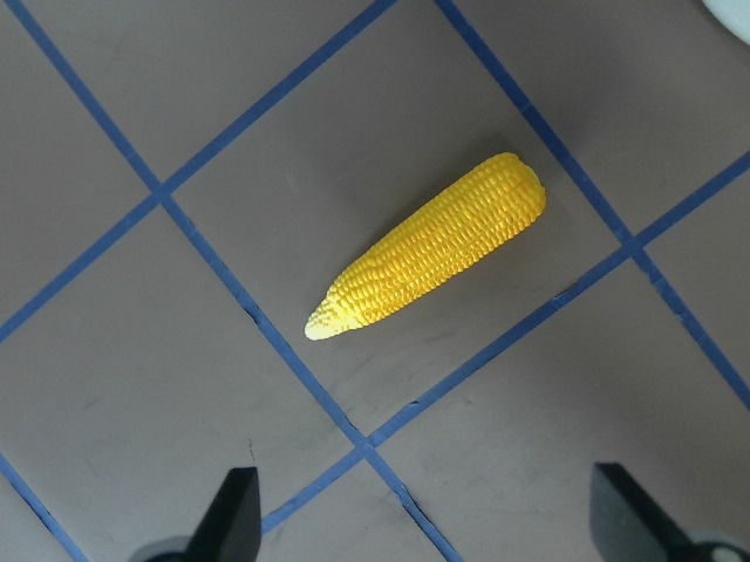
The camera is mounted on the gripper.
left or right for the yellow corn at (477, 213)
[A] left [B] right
[B] right
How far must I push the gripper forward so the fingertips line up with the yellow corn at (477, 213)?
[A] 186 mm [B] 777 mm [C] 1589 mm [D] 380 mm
[A] 186 mm
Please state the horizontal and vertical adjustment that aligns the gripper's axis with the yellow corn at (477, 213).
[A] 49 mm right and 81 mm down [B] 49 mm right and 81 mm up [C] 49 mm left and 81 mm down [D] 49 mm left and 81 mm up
[B] 49 mm right and 81 mm up
